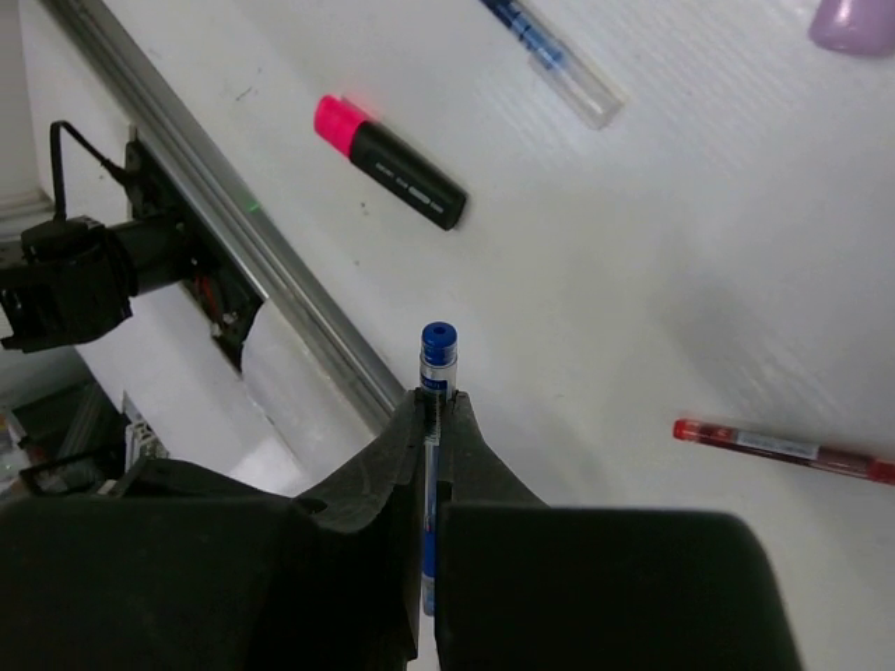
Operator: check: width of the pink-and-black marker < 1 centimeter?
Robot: no
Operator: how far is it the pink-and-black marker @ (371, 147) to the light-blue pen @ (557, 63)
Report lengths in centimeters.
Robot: 11.3
